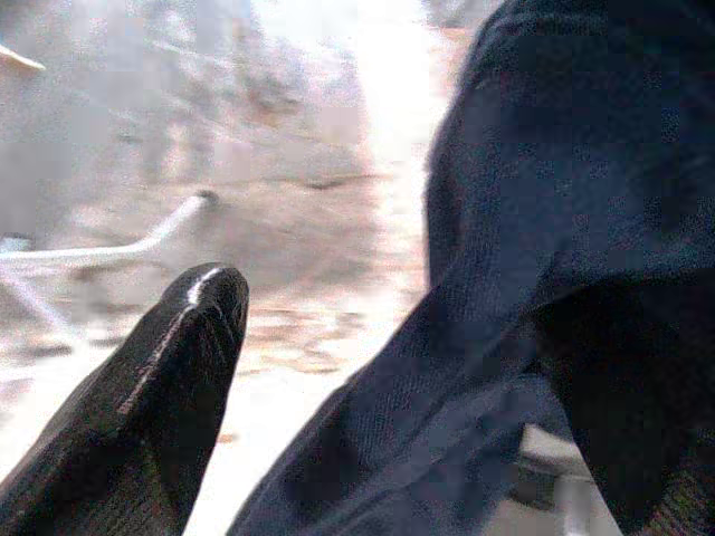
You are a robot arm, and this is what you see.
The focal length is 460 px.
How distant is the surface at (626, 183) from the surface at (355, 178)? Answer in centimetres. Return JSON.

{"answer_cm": 94.7}

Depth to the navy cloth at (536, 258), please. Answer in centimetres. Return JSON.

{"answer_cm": 7.1}

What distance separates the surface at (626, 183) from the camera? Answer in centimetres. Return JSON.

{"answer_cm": 6.8}

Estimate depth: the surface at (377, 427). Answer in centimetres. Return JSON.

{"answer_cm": 8.4}

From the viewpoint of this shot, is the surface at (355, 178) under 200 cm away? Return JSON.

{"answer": true}

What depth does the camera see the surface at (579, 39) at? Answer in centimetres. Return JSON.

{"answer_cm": 6.9}

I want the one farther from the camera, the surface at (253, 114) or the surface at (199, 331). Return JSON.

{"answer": "surface at (253, 114)"}

